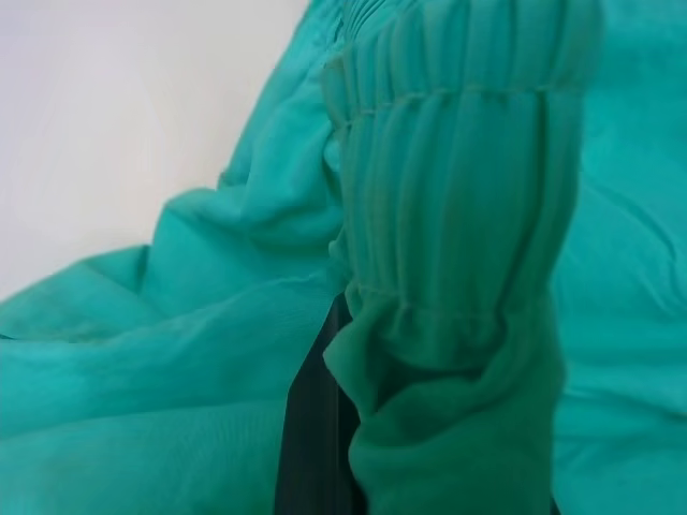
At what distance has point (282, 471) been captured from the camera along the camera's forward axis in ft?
0.200

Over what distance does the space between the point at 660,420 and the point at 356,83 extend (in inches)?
4.39

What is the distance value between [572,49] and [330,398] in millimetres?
61

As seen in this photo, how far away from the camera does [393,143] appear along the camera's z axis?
6.3 centimetres

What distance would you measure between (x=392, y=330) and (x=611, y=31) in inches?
4.26

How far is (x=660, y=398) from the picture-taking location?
0.104 m

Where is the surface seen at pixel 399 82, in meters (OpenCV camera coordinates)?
(0.008, -0.026, 0.062)

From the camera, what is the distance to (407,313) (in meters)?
0.063

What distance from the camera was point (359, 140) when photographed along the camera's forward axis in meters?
0.068

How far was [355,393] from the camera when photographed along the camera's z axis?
63 millimetres

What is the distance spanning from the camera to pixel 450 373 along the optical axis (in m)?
0.063

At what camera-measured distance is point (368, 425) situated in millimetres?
62

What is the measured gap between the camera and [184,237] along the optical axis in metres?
0.125

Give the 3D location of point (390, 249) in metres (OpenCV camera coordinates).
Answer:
(0.007, -0.002, 0.064)

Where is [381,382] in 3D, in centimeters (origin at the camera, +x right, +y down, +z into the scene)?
(0.6, 1.9, 6.5)

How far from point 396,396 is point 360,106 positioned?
4.6cm

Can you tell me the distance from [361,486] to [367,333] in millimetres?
22
